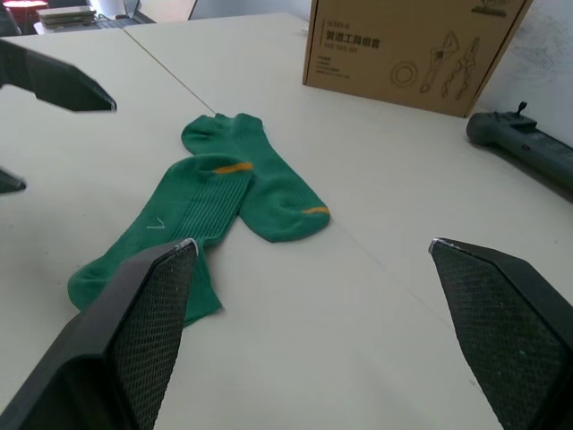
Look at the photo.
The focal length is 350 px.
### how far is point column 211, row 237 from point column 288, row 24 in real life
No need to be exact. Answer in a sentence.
The distance separating point column 288, row 24 and point column 211, row 237 is roughly 27 inches.

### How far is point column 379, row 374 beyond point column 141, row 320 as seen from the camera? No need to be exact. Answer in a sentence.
The offset in depth of point column 379, row 374 relative to point column 141, row 320 is 6 inches.

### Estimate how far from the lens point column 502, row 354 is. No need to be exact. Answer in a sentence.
The range from the camera to point column 502, row 354 is 3 inches.

